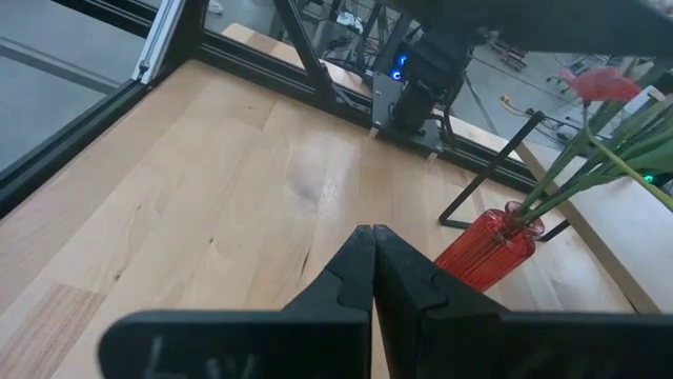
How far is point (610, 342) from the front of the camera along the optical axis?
3.4cm

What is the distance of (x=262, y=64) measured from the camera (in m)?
0.52

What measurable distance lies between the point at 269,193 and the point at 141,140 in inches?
5.59

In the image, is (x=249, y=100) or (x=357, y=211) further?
(x=249, y=100)

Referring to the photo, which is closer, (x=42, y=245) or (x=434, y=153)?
(x=42, y=245)

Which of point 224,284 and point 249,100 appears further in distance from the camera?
point 249,100

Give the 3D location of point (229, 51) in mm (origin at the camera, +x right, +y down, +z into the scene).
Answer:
(-159, -207, 514)

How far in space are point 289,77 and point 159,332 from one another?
0.53 m

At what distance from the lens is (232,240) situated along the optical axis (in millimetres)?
311

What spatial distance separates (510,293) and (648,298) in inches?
6.98

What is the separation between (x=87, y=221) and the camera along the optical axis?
0.27 m

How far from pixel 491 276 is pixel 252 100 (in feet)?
1.22

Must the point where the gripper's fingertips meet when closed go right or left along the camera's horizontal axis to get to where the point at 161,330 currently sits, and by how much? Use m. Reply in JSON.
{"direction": "left", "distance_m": 0.028}

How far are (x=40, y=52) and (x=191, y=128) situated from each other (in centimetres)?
166.2

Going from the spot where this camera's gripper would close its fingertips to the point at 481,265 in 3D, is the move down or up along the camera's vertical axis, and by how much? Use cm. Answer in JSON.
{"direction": "down", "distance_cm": 4.9}

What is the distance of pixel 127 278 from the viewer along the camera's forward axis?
253mm

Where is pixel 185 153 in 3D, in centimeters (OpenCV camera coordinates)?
(-16.0, -3.8, 36.4)

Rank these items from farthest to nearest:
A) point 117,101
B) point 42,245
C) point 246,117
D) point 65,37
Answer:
point 65,37 → point 246,117 → point 117,101 → point 42,245

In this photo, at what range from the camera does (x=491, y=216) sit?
29.1 cm

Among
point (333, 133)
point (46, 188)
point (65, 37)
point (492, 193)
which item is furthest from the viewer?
point (65, 37)

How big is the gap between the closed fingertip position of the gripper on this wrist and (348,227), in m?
0.27

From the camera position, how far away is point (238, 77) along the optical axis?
1.666 feet

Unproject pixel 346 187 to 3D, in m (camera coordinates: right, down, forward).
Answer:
(0.014, -0.001, 0.426)

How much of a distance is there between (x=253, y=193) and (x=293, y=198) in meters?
0.04

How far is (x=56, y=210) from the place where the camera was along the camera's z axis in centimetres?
26.8

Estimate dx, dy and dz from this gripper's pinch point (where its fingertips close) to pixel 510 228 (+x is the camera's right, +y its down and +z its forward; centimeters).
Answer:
(13.3, 1.5, 17.0)

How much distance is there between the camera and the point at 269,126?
45.3 cm
